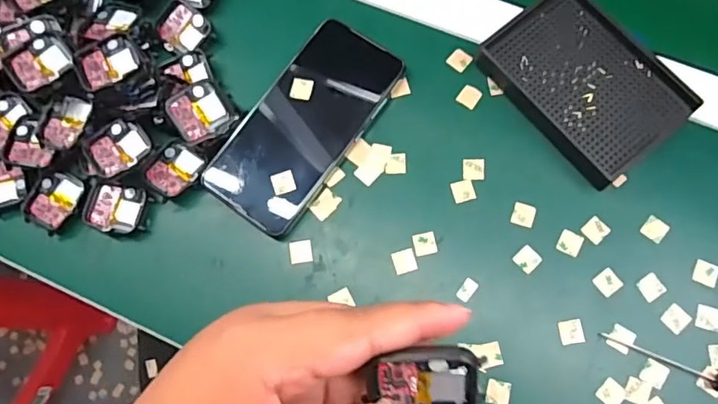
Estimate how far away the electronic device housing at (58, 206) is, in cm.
38.5
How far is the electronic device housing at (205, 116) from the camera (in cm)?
37.4
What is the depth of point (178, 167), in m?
0.381
